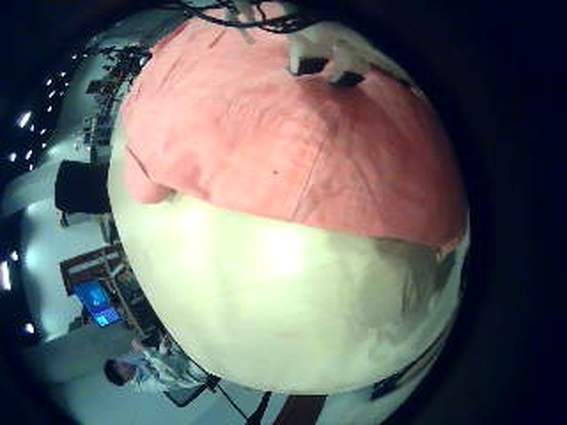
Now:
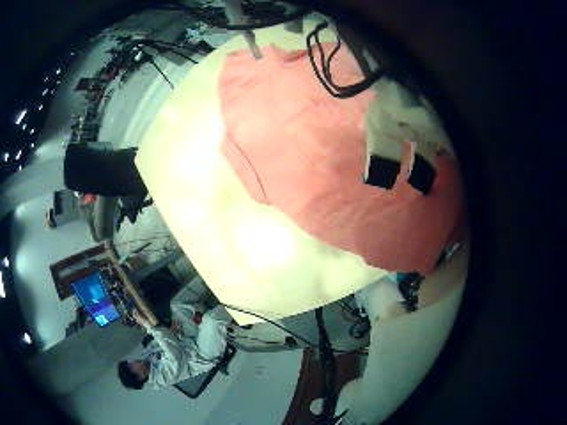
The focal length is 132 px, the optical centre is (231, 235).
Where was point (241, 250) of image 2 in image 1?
[177, 317]
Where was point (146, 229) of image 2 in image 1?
hidden
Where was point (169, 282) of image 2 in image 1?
hidden
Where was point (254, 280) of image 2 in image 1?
[196, 347]
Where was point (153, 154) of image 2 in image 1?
[112, 185]
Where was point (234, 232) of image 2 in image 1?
[167, 297]
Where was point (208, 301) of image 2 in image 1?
hidden
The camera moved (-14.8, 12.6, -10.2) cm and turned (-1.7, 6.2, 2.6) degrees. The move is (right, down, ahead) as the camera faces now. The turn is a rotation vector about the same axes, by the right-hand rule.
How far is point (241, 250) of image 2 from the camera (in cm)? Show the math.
In image 1: (177, 317)
Lens distortion: too large to triangulate
Depth ≈ 32.0 cm
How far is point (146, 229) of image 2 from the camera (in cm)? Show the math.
In image 1: hidden, so can't triangulate
Depth ≈ 180.4 cm
